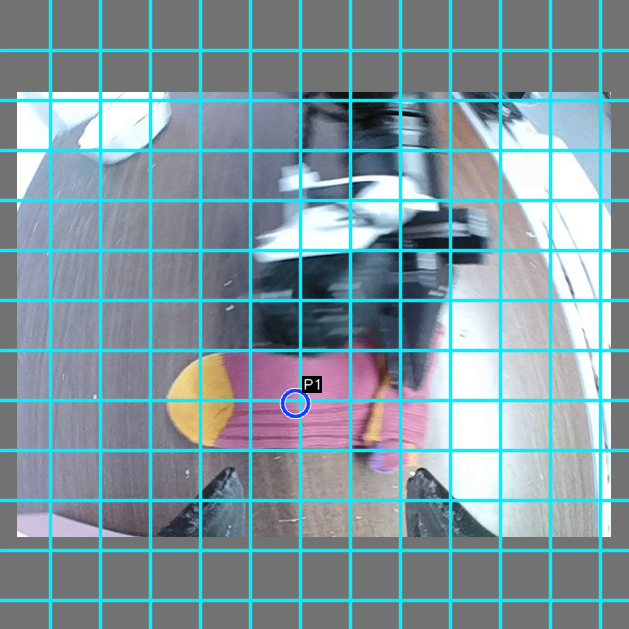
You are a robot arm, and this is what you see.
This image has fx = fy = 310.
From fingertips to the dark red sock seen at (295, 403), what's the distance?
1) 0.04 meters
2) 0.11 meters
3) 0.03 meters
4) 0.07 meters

2

